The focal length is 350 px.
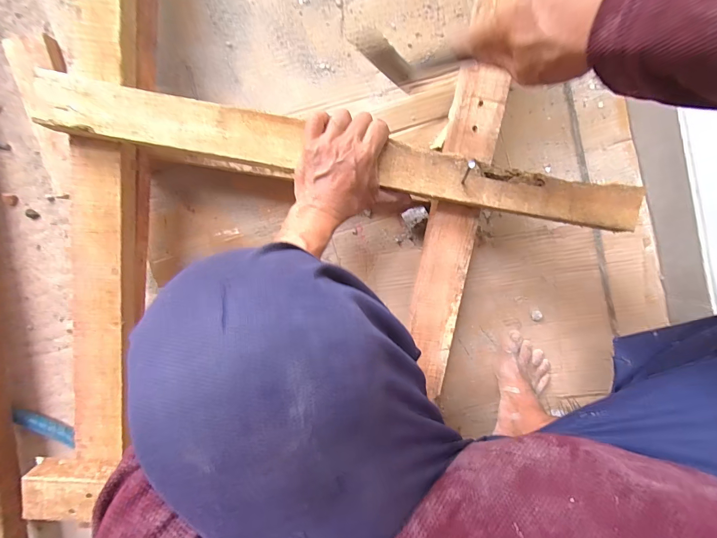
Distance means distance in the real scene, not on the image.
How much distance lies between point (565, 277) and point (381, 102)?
16.19 inches

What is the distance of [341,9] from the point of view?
510mm

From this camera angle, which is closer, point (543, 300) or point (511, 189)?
point (511, 189)

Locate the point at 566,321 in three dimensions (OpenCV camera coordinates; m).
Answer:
(0.353, 0.089, 0.586)

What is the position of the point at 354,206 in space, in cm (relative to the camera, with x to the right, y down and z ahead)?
(-0.4, -7.1, 39.2)

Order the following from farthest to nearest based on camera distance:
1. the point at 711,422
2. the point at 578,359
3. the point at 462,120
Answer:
1. the point at 578,359
2. the point at 462,120
3. the point at 711,422

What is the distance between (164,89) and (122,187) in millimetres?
168

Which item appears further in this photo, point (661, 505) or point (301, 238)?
point (301, 238)

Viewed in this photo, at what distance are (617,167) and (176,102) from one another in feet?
2.11

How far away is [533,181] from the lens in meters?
0.42

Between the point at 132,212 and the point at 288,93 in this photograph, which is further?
the point at 288,93

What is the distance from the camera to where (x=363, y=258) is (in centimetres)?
54.7

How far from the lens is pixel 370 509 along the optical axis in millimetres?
145

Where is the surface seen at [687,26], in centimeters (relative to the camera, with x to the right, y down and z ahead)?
(16.7, -12.3, 17.5)

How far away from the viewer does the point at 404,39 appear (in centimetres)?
51.9

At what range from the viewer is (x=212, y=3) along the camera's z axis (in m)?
0.50

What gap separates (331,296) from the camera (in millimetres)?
133

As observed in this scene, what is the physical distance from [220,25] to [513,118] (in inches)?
18.10

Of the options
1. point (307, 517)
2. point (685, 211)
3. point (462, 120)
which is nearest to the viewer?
point (307, 517)

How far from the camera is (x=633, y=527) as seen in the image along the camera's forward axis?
168 mm

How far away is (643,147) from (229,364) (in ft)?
2.22

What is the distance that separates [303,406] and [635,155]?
2.199 feet

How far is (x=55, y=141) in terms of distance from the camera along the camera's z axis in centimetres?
50.2
